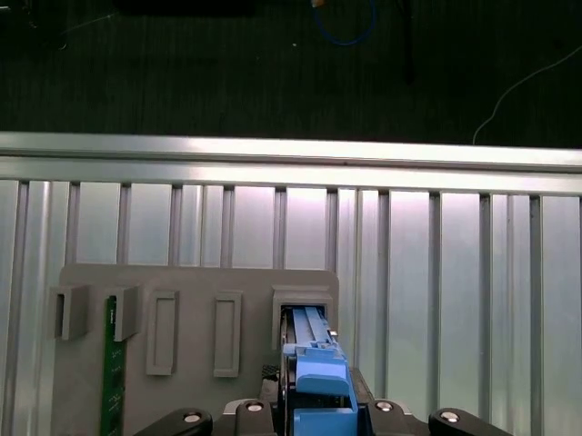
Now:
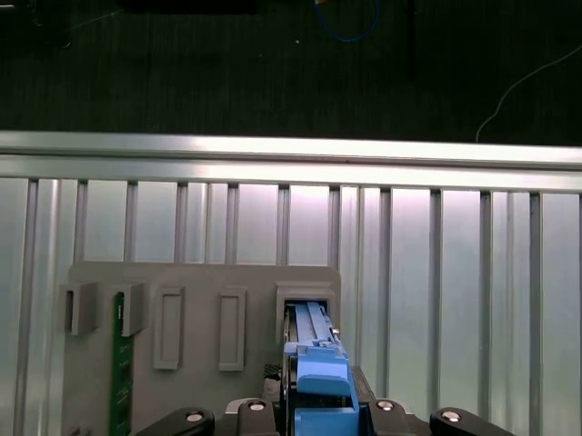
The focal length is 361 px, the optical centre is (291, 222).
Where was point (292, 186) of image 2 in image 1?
[289, 189]
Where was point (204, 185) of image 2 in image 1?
[199, 188]
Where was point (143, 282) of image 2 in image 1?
[136, 285]
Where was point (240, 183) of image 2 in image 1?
[236, 186]
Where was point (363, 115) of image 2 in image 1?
[360, 119]
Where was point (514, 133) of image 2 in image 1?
[510, 137]
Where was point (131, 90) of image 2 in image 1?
[127, 92]
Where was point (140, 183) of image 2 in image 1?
[134, 185]
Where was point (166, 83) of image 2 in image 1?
[163, 85]
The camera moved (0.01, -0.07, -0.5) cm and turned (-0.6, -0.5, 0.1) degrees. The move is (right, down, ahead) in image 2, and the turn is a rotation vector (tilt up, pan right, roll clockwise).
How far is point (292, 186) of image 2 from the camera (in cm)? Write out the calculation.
Match in image 1: (289, 189)
Lens distortion: small
Without the rotation = (289, 189) rotated by (0.6, 0.5, -0.1) degrees = (292, 185)
Disparity in y = 185 - 186 = -1 px, too small to triangulate
Estimated depth ≈ 28.0 cm
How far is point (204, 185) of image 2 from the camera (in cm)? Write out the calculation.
Match in image 1: (199, 188)
Lens distortion: small
Without the rotation = (199, 188) rotated by (0.6, 0.5, -0.1) degrees = (202, 184)
Disparity in x = 202 - 204 = -2 px, too small to triangulate
Estimated depth ≈ 27.9 cm
